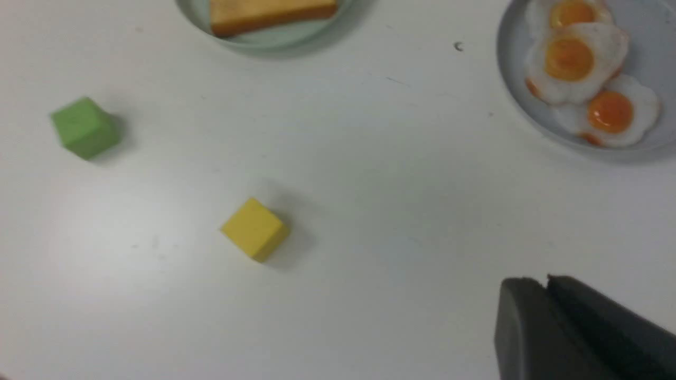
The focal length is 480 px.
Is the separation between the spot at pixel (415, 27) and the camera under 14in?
no
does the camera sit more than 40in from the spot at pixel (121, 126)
no
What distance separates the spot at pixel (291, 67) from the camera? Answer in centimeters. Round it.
about 44cm
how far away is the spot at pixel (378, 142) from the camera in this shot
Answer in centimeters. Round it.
about 42cm
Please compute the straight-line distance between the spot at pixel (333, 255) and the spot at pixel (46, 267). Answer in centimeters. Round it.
about 24cm
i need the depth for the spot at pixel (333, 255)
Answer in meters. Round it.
about 0.39m
